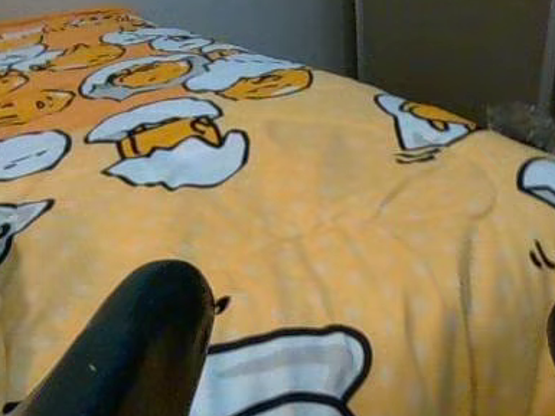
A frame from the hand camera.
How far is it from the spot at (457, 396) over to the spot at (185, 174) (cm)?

29.5cm

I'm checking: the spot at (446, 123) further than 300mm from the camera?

yes

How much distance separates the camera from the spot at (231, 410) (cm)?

31.4cm

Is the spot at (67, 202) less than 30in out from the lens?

yes

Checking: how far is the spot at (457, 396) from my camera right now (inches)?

14.1in

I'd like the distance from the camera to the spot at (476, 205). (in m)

0.440m

